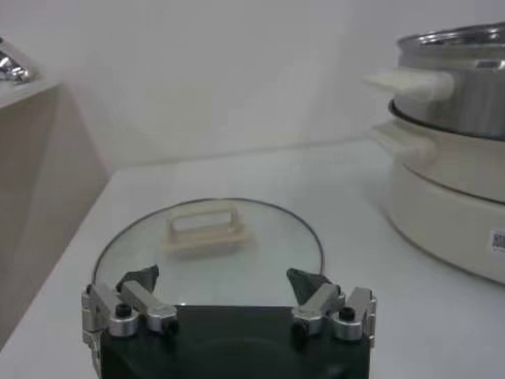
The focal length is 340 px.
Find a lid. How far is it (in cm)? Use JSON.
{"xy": [224, 245], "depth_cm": 43.9}
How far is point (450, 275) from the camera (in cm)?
34.9
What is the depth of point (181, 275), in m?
0.400
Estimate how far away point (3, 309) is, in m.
0.942
